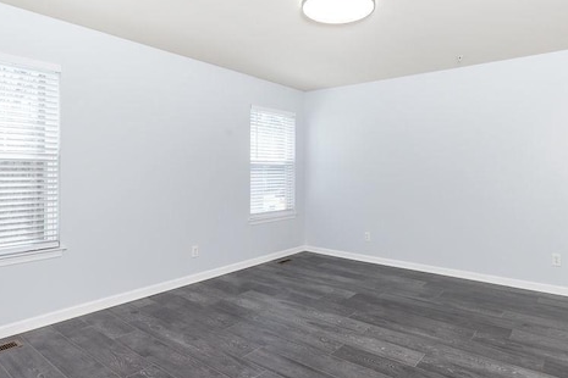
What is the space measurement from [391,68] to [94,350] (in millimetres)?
3808

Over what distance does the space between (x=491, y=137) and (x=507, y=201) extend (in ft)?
2.36

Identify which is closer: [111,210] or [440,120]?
[111,210]

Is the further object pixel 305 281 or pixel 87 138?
pixel 305 281

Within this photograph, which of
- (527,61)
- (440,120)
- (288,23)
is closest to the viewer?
(288,23)

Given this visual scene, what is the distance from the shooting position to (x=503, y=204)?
3.57 meters

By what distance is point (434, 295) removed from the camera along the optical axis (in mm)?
3349

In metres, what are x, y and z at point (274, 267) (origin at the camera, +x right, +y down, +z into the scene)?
(-0.10, 0.99, 4.47)

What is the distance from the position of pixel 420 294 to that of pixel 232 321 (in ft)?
6.03

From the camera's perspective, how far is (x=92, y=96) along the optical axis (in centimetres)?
314

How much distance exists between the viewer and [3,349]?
8.42 ft

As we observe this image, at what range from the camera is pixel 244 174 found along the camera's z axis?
176 inches

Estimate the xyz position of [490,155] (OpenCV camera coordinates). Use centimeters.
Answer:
(226, -37, 365)

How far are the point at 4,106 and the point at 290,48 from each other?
231cm

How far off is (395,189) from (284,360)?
278cm

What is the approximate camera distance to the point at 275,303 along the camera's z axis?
10.8 feet

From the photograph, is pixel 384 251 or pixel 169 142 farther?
pixel 384 251

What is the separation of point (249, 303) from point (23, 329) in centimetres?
168

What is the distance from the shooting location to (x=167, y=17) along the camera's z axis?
2840mm

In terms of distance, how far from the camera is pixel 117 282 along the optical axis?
3356 mm

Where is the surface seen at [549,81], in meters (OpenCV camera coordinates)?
(2.64, -1.08, 3.26)

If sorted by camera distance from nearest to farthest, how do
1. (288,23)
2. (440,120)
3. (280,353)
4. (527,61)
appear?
(280,353) < (288,23) < (527,61) < (440,120)

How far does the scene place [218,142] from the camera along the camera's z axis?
415cm
